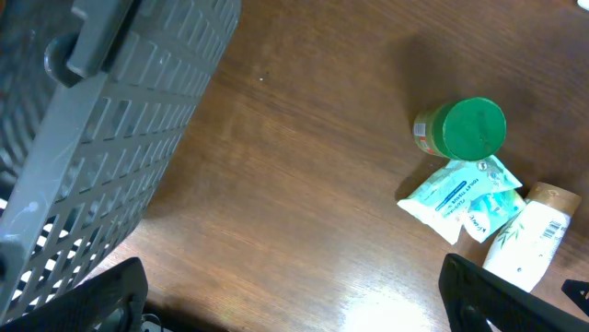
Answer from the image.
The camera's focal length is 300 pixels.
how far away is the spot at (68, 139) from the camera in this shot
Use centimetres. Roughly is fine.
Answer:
15 cm
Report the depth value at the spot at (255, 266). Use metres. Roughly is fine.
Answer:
0.41 m
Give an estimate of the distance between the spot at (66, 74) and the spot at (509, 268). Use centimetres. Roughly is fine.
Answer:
47 cm
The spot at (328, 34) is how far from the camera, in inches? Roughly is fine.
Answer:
15 in
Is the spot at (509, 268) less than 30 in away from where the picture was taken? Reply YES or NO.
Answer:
YES
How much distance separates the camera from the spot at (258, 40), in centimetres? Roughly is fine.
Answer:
37 cm
